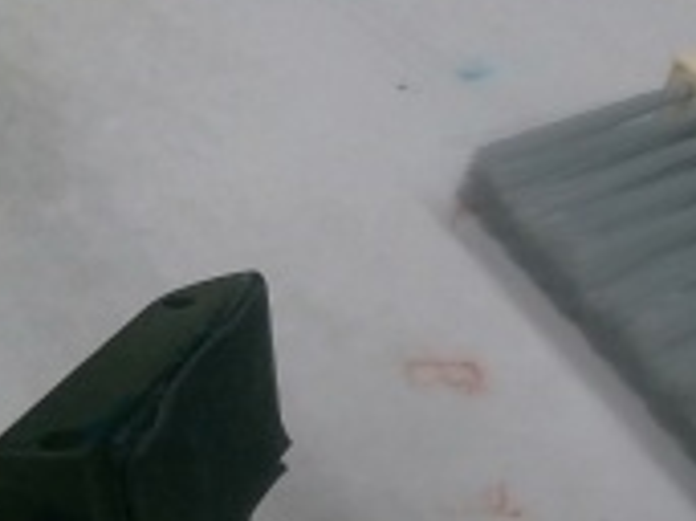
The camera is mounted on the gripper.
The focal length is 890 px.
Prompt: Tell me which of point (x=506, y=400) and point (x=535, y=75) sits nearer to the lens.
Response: Point (x=506, y=400)

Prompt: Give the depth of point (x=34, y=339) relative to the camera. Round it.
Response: 16 cm

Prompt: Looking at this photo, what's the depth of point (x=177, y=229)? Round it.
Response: 19 cm

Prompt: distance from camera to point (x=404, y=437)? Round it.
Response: 15 cm

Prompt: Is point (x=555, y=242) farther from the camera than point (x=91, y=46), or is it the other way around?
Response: Point (x=91, y=46)

